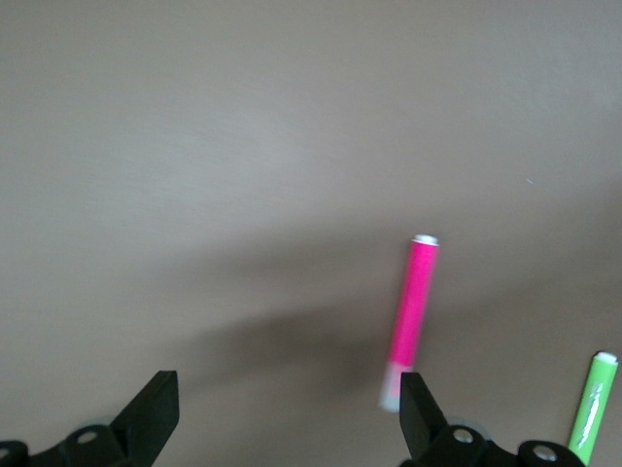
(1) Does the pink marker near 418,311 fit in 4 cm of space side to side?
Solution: Yes.
